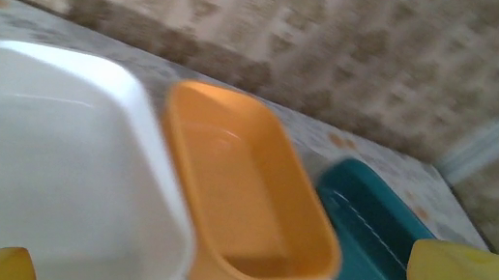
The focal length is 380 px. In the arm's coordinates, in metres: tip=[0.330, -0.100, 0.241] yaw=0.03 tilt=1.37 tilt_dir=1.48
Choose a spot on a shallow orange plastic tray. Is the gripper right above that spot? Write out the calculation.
Shallow orange plastic tray: pixel (266, 239)
Going straight down, the gripper lands: below the image
Offset right in the image ≈ 0.194 m
Offset up in the image ≈ 0.196 m
Image right, in the arm's axes = (cos(yaw), sin(yaw)) = (cos(0.03), sin(0.03)) = (1.000, 0.030)
Image up, in the arm's axes = (-sin(yaw), cos(yaw)) = (-0.030, 1.000)
Move = offset right × image right + offset up × image up = 0.194 × (1.000, 0.030) + 0.196 × (-0.030, 1.000) = (0.188, 0.202) m
Target = tip + move = (0.330, -0.100) + (0.188, 0.202) = (0.518, 0.102) m
Length of the move = √(0.188² + 0.202²) = 0.276 m
Lined up (within 0.02 m)? 0.276 ≥ 0.02, so no
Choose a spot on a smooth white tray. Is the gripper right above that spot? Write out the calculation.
Smooth white tray: pixel (62, 172)
Going straight down, the gripper lands: below the image
Offset right in the image ≈ -0.037 m
Offset up in the image ≈ 0.190 m
Image right, in the arm's axes = (cos(yaw), sin(yaw)) = (cos(0.03), sin(0.03)) = (1.000, 0.030)
Image up, in the arm's axes = (-sin(yaw), cos(yaw)) = (-0.030, 1.000)
Move = offset right × image right + offset up × image up = -0.037 × (1.000, 0.030) + 0.190 × (-0.030, 1.000) = (-0.043, 0.189) m
Target = tip + move = (0.330, -0.100) + (-0.043, 0.189) = (0.287, 0.089) m
Length of the move = √((-0.043)² + 0.189²) = 0.194 m
Lined up (within 0.02 m)? 0.194 ≥ 0.02, so no
